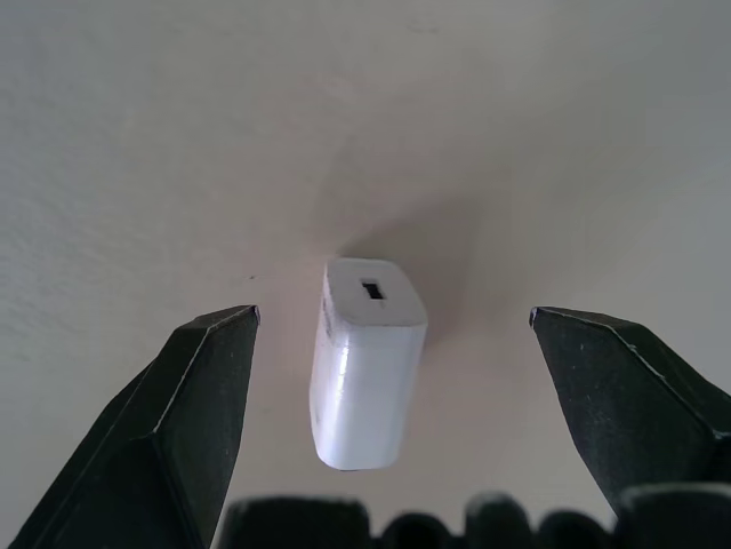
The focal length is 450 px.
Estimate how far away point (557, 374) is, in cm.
9.5
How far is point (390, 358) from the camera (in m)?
0.11
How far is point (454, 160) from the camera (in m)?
0.14
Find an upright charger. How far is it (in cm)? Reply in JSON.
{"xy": [366, 360], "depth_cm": 11.2}
